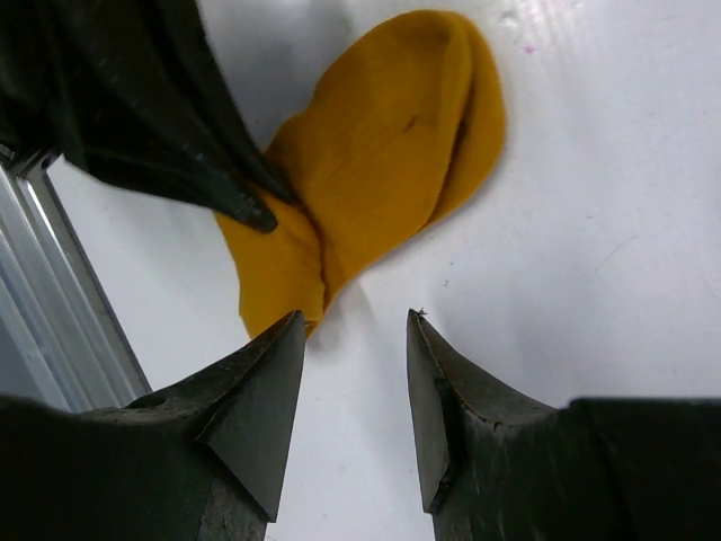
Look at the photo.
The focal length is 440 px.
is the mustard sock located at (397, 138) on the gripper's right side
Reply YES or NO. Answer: YES
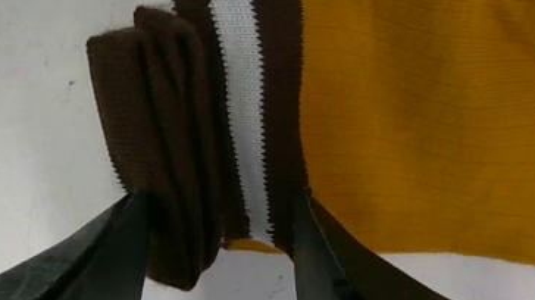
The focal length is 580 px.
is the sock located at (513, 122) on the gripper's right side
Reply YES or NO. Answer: YES
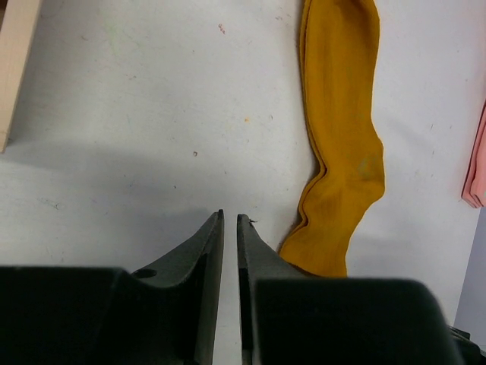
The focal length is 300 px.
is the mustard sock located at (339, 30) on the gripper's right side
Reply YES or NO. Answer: YES
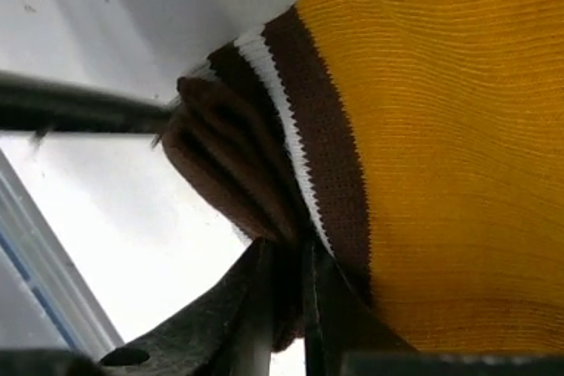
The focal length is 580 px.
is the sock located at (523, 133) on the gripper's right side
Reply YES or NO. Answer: YES
